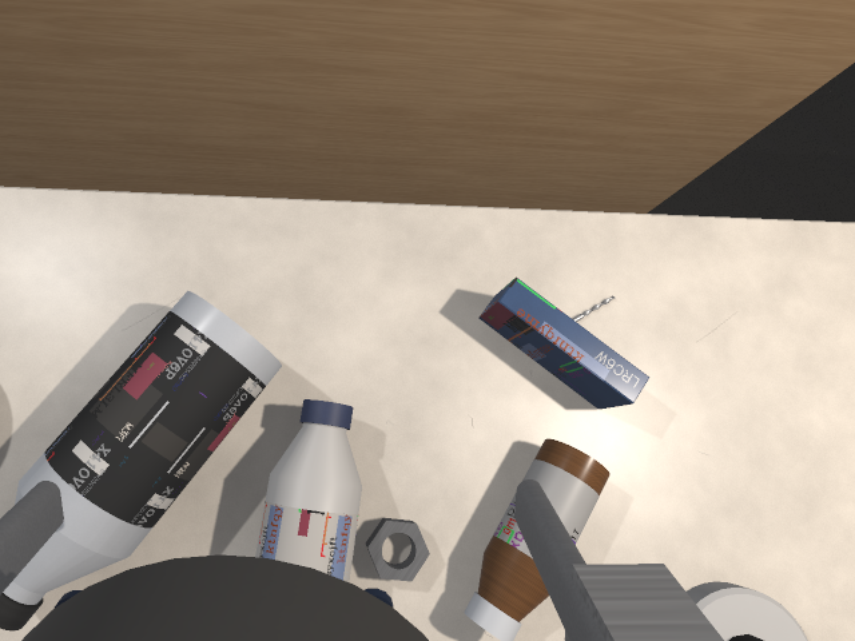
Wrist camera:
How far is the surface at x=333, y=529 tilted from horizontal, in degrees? 29
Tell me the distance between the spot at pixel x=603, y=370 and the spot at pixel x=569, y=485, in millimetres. 71
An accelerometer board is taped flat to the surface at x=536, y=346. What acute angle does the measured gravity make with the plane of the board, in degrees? 0
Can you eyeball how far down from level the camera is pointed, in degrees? 73
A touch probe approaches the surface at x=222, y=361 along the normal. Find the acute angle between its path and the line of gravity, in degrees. 23
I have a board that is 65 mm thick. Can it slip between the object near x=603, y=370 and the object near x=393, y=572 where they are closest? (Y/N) Y.
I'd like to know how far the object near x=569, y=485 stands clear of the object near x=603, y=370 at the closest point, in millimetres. 41
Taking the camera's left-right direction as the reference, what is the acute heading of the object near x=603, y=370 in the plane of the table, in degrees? 36
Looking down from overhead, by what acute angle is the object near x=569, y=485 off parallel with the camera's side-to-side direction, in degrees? 59
